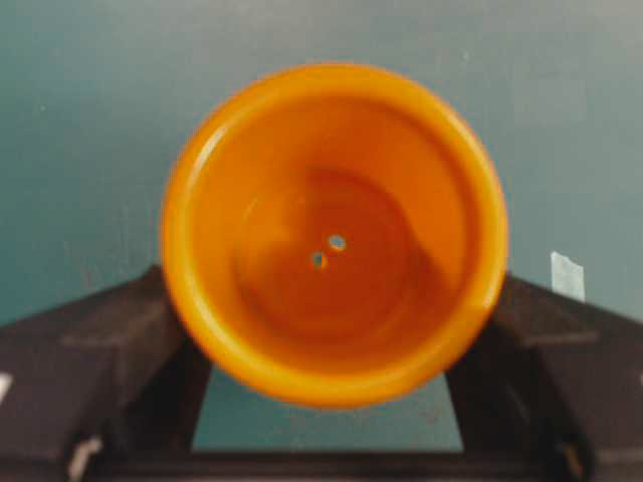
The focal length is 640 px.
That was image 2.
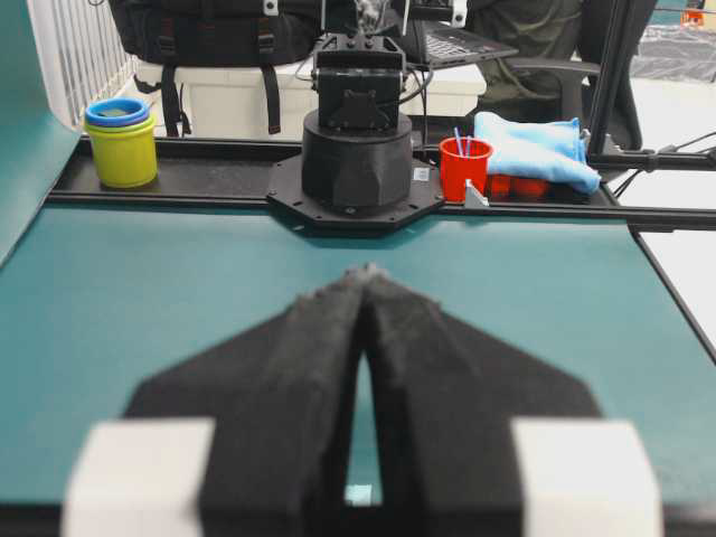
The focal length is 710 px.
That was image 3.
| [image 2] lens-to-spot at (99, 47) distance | 25.3 centimetres |
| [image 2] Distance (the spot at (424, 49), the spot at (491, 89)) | 3.0 centimetres |
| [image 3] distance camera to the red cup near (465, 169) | 61.3 centimetres |
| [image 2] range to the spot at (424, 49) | 24.9 centimetres |
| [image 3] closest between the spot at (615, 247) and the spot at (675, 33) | the spot at (615, 247) |
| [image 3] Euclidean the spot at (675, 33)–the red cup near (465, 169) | 301.1 centimetres |
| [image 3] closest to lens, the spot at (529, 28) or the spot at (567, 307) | the spot at (567, 307) |
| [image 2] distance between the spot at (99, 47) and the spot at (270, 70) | 6.9 centimetres |
